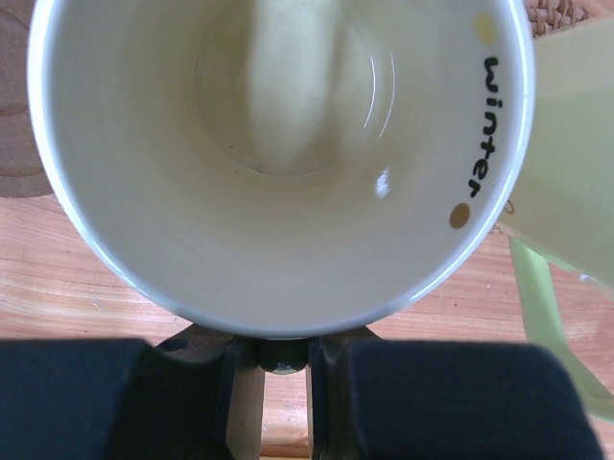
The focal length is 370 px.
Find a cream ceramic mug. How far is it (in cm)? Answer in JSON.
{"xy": [282, 167], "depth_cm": 15.8}
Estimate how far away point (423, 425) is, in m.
0.03
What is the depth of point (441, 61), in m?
0.09
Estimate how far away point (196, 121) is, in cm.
14.0
